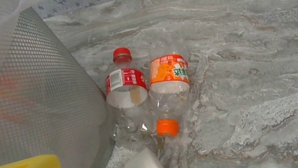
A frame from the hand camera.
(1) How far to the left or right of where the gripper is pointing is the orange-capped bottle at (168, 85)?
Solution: 1.4 centimetres left to line up with the orange-capped bottle at (168, 85).
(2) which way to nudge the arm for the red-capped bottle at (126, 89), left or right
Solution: Left, judging by the image.
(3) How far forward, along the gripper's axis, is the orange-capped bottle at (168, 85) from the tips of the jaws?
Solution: Still 23.7 centimetres.
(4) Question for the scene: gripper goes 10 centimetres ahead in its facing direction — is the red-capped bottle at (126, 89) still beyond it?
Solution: Yep
